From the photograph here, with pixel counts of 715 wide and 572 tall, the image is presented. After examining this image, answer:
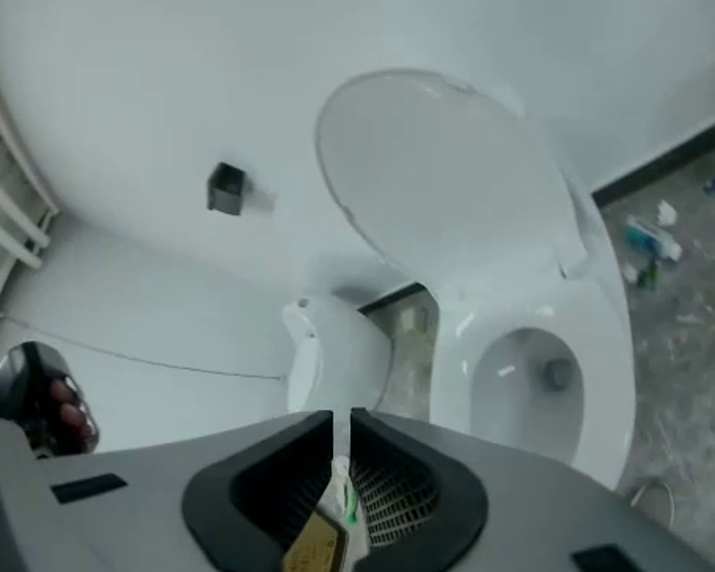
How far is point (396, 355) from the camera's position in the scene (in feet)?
4.020

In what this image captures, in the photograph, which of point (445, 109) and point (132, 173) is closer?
point (445, 109)

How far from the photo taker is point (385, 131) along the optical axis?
0.304m

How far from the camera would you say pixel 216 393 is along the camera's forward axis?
4.507 feet

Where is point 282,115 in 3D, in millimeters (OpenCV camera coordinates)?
(-200, -470, 555)

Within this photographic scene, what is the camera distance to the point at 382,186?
1.253 feet

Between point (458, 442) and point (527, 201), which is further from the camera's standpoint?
point (527, 201)

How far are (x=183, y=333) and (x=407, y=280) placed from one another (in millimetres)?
1496

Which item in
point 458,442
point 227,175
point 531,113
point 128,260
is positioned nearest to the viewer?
point 458,442

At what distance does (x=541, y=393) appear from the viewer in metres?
0.455

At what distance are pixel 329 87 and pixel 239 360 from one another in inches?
64.43

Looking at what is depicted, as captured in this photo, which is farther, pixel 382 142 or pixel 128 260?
pixel 128 260

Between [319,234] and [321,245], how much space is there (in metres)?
0.077

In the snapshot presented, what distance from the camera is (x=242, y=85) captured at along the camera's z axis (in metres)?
0.476

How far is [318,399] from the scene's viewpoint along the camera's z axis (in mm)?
991

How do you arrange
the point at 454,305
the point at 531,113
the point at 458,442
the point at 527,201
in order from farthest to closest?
the point at 454,305
the point at 527,201
the point at 531,113
the point at 458,442

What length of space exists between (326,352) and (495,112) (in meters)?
0.985

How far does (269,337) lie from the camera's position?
1663 mm

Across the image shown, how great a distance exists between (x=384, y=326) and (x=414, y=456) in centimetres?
136.3

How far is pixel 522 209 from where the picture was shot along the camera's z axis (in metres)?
0.318

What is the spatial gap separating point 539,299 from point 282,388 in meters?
1.699

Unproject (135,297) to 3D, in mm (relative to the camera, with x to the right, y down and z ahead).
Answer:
(-1514, 68, 1248)

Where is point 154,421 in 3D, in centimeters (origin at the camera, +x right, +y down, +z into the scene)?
(-131.4, 88.5, 110.3)
